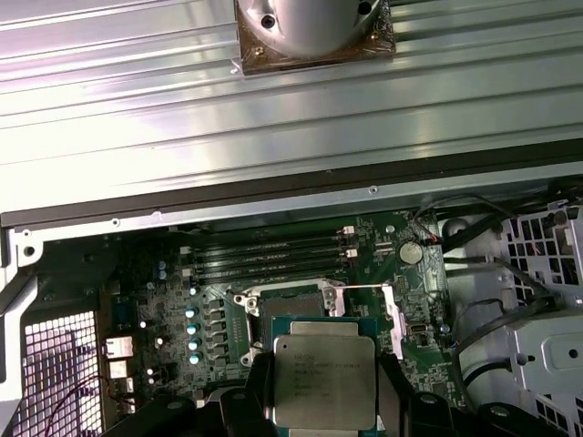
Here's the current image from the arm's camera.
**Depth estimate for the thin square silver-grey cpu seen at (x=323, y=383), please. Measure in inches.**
roughly 5.9 in

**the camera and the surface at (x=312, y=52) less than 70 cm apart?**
yes

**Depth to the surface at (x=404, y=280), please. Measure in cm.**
roughly 32.7 cm

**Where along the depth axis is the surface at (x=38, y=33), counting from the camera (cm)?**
roughly 39.1 cm

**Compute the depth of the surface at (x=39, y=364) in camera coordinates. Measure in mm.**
roughly 240 mm

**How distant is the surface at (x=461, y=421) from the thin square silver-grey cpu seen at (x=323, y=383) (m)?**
roughly 0.066 m

